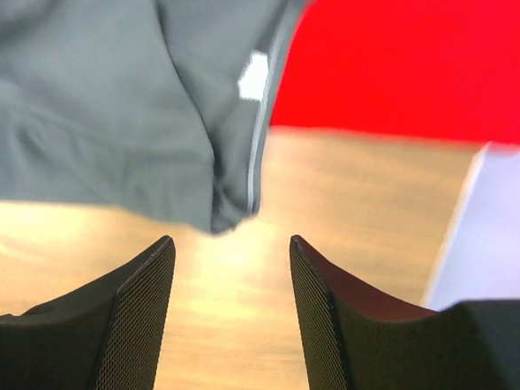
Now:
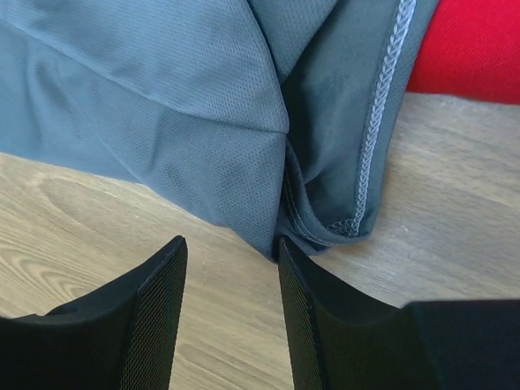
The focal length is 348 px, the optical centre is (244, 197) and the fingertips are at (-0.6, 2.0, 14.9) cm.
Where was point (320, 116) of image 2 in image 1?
[225, 151]
